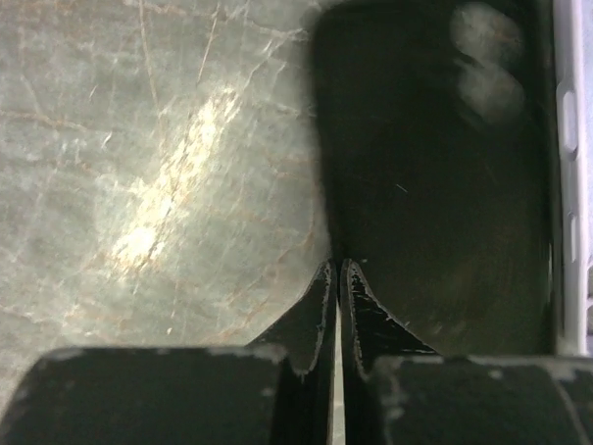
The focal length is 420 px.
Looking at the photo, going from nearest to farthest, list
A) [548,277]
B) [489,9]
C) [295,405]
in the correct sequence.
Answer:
[295,405] < [489,9] < [548,277]

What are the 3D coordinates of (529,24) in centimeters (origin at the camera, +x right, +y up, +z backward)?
(7.7, 6.6, -13.1)

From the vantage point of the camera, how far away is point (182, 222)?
15.4 centimetres

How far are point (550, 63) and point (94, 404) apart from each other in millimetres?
158

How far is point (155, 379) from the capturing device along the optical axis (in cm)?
3.4

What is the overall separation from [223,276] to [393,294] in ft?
0.21

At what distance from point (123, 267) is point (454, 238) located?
0.12m

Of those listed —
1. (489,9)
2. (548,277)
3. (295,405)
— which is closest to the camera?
(295,405)

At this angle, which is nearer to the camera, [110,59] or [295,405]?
[295,405]

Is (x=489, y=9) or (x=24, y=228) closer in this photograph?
(x=489, y=9)

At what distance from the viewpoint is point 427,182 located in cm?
14.6

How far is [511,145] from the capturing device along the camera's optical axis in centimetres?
14.1

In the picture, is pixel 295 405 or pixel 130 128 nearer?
pixel 295 405

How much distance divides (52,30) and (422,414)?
0.16 meters

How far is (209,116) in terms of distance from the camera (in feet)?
0.47

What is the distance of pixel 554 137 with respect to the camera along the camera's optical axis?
14.0 cm

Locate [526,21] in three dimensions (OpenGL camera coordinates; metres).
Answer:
(0.076, 0.067, -0.131)

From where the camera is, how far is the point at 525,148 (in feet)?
0.46

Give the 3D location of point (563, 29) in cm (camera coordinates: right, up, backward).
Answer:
(8.8, 6.4, -13.0)

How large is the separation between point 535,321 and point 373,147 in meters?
0.10

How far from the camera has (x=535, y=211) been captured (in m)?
0.15

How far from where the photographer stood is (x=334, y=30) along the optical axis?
0.14 meters

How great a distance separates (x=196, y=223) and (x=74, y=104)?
5.4 centimetres
